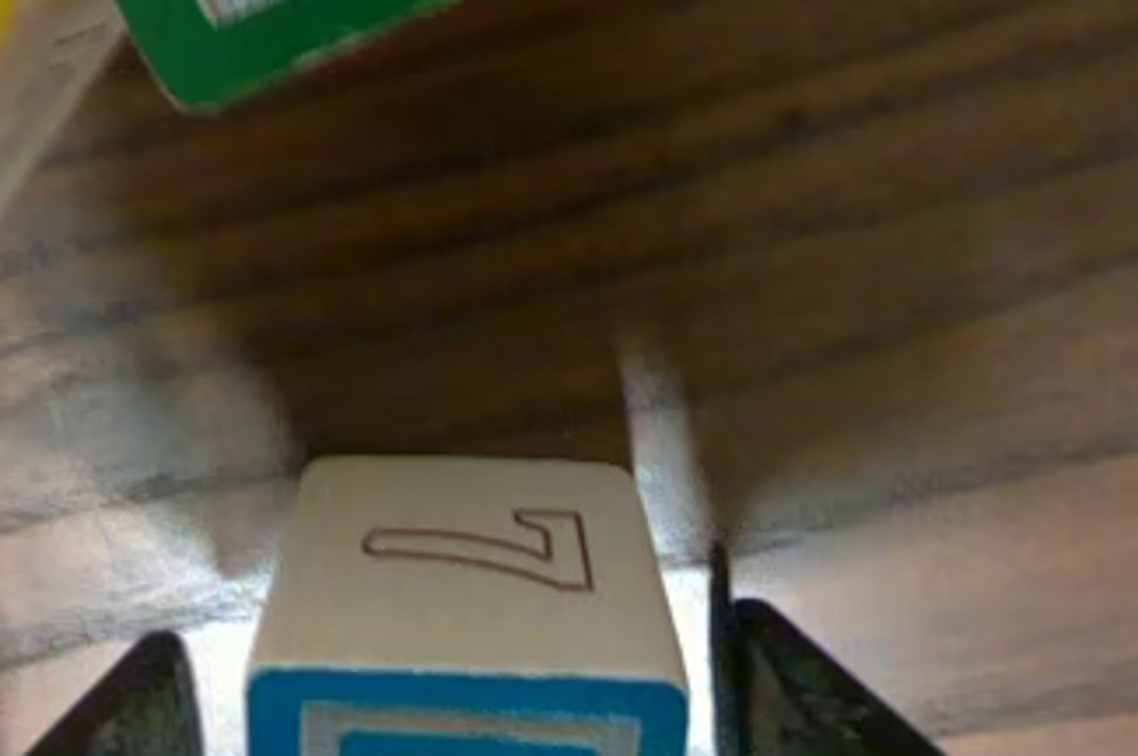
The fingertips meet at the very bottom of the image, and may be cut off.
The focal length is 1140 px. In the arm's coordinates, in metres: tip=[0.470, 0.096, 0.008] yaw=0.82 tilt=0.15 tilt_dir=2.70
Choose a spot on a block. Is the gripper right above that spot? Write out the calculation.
Block: pixel (467, 694)
Where the gripper would land: (427, 722)
Error right in the picture ≈ 0.003 m
Error up in the picture ≈ 0.014 m
Picture right, in the arm's axes = (cos(yaw), sin(yaw)) = (cos(0.82), sin(0.82)) = (0.682, 0.731)
Picture up, in the arm's axes = (-sin(yaw), cos(yaw)) = (-0.731, 0.682)
Move = error right × picture right + error up × picture up = 0.003 × (0.682, 0.731) + 0.014 × (-0.731, 0.682) = (-0.008, 0.012) m
Goal = tip + move = (0.470, 0.096) + (-0.008, 0.012) = (0.462, 0.108) m
Length of the move = √((-0.008)² + 0.012²) = 0.014 m
Lined up (within 0.02 m)? 0.014 < 0.02, so yes
